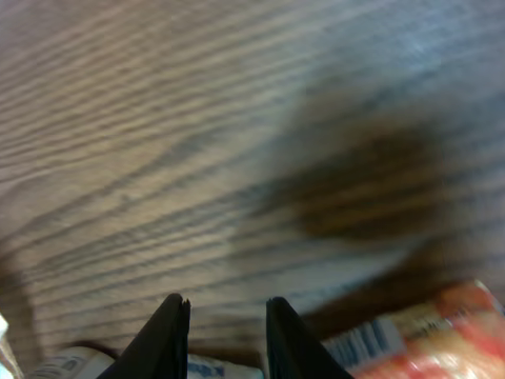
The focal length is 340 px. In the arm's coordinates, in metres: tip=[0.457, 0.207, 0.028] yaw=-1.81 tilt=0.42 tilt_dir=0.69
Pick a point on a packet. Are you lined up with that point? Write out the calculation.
Packet: pixel (452, 338)
Where the gripper would land: (267, 266)
Offset right in the picture: about 0.059 m
Offset up in the picture: about -0.009 m
Picture right, in the arm's axes = (cos(yaw), sin(yaw)) = (cos(-1.81), sin(-1.81)) = (-0.237, -0.972)
Picture up, in the arm's axes = (-sin(yaw), cos(yaw)) = (0.972, -0.237)
Move = offset right * picture right + offset up * picture up = 0.059 * (-0.237, -0.972) + (-0.009) * (0.972, -0.237) = (-0.023, -0.055) m
Goal = tip + move = (0.457, 0.207) + (-0.023, -0.055) = (0.434, 0.152) m
Length of the move = sqrt((-0.023)^2 + (-0.055)^2) = 0.060 m
Lined up (within 0.02 m)? 0.060 >= 0.02, so no
